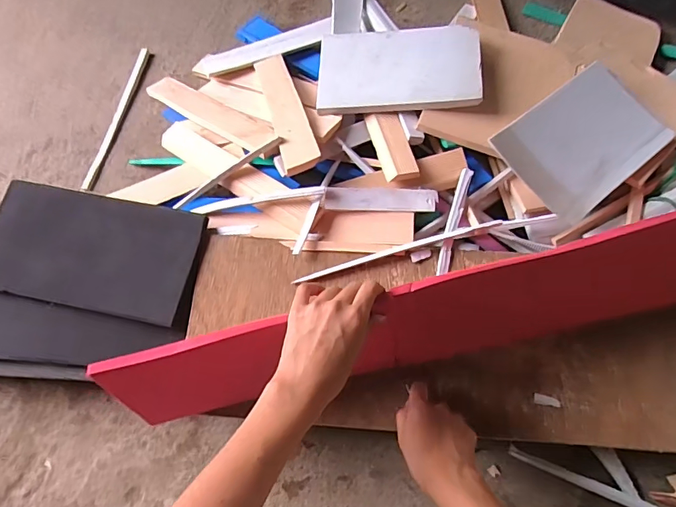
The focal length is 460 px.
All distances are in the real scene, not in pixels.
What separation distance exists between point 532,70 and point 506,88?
0.158ft

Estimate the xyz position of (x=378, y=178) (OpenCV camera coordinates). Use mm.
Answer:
(55, -101, 630)

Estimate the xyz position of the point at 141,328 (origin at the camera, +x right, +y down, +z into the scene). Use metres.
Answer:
(-0.241, 0.091, 0.569)

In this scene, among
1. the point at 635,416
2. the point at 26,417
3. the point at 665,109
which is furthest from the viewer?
the point at 665,109

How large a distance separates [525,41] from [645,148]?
8.93 inches

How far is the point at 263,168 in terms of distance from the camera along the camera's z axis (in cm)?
66.2

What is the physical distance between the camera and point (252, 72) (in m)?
0.766

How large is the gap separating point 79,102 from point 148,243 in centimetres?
36.4

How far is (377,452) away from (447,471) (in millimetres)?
184

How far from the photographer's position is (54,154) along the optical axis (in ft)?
2.464

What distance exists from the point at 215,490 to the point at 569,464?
487mm

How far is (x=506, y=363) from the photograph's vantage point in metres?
0.551

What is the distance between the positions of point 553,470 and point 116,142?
792 millimetres

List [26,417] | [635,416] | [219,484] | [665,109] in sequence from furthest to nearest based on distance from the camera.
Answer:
[665,109] > [26,417] > [635,416] > [219,484]

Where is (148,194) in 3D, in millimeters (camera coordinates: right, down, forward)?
(-281, -87, 689)

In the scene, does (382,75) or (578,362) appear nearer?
(578,362)

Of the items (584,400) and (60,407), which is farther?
(60,407)

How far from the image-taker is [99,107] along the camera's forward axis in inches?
31.05

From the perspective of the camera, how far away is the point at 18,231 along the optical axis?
23.78 inches

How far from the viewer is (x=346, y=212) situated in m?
0.626

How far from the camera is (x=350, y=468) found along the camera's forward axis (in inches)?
22.57

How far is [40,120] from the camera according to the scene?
2.537 ft

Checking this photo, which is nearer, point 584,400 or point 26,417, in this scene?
point 584,400
